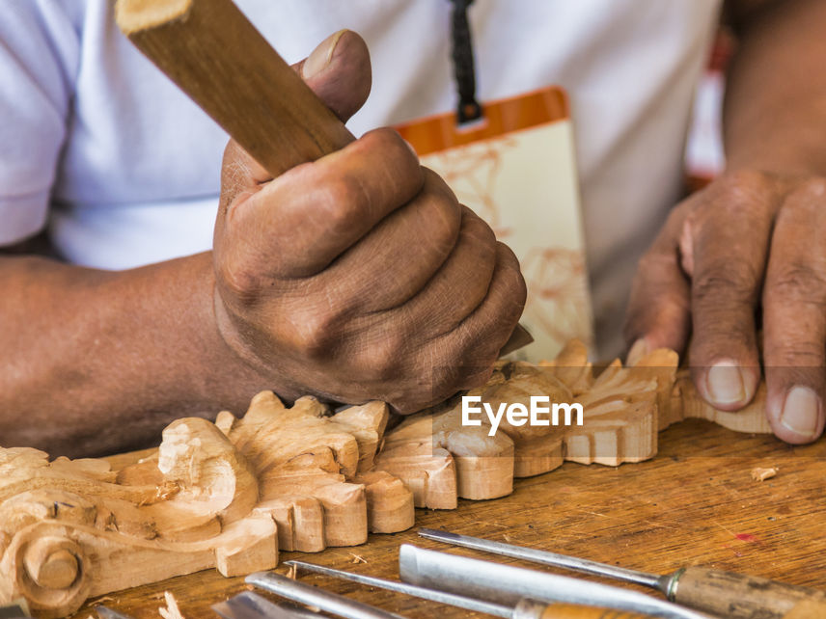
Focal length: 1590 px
**Question:** Which one is farther, camera-wise: the dark wooden handle @ (x=784, y=595) or the orange and white badge @ (x=523, y=201)?
**Answer:** The orange and white badge

**Question:** Which one is farther, camera-wise: the spot at (x=375, y=383) or the spot at (x=449, y=99)?
**Answer:** The spot at (x=449, y=99)

**Question:** What depth does the camera see the spot at (x=564, y=437) at in centimeters?
**Answer:** 62.4 cm

**Question:** So how far away from us is the spot at (x=812, y=306) in this picture in centimeters?
**Answer:** 67.3 cm

